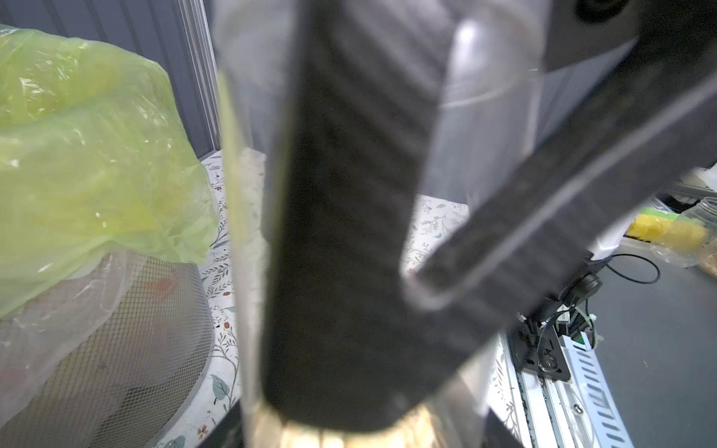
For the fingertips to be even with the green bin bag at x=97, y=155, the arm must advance 5.7 cm.
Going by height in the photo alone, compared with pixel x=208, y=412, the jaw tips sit higher.
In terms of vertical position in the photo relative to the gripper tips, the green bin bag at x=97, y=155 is further up.
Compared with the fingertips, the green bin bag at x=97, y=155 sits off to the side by 12.3 cm to the left.
